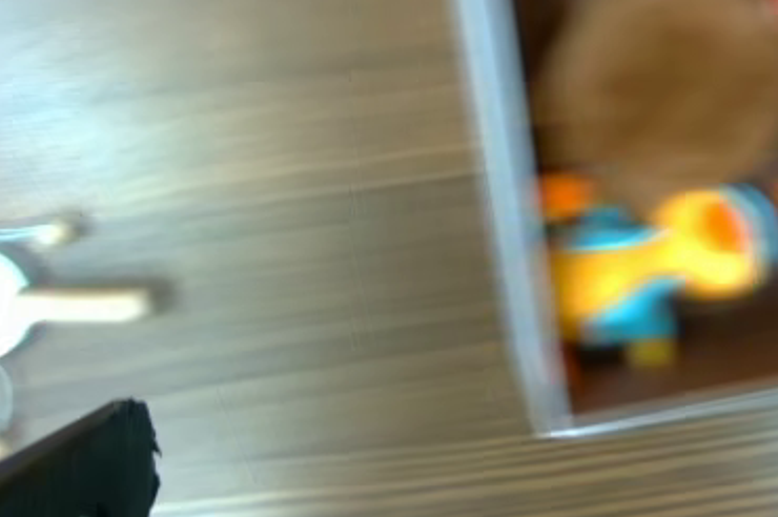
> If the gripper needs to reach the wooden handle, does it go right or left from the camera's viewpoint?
left
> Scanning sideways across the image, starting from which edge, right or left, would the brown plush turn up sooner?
right
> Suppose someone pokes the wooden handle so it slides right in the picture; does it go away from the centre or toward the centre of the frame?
toward the centre
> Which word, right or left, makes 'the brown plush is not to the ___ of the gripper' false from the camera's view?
right
